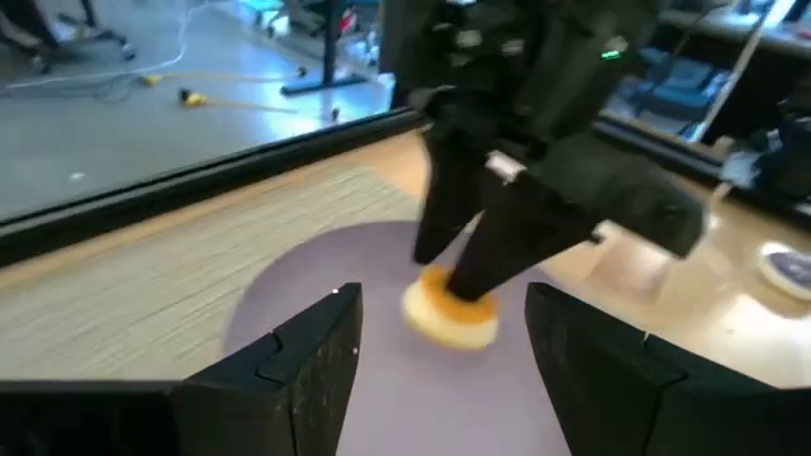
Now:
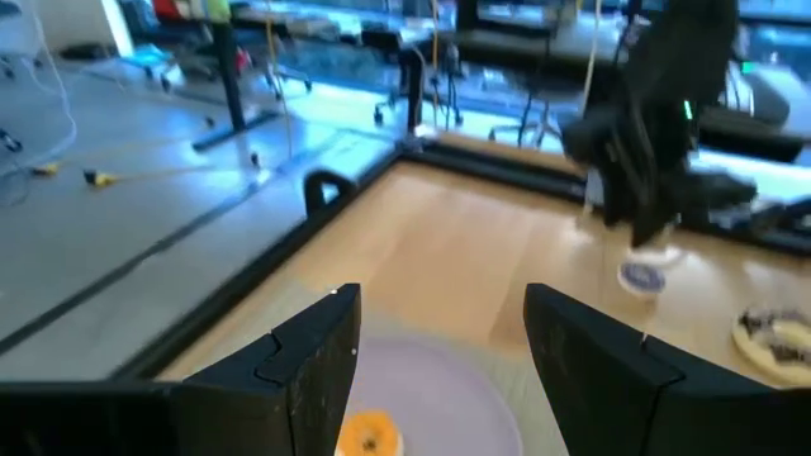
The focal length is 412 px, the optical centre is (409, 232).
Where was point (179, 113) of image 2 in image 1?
[276, 58]
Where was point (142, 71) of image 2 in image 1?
[254, 14]
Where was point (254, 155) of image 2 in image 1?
[335, 110]
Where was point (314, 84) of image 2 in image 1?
hidden
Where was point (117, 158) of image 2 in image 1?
[212, 84]
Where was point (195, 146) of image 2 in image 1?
[284, 90]
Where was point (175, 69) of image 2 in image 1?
[283, 18]
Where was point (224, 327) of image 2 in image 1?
[274, 181]
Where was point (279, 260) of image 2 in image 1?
[351, 139]
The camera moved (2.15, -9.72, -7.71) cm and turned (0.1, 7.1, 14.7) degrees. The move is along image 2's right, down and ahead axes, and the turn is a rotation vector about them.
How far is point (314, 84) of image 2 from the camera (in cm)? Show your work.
Same point in image 1: hidden, so can't triangulate
Depth ≈ 370.6 cm
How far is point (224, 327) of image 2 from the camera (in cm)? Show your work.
Same point in image 1: (274, 181)
Lens distortion: small
Without the rotation = (274, 181) rotated by (-0.1, -7.1, -14.7) degrees = (206, 224)
Parallax in y = 224 − 327 = -103 px
Pixels from centre = 224 − 232 = -8 px
Depth = (focal length × move down − pixels from centre × move ahead) ÷ parallax = (412 × (-9.72) − (-8) × (-7.71)) ÷ (-103) = (-4004.64 − 61.68) ÷ (-103) = -4066.32 ÷ (-103) = 39.5 cm
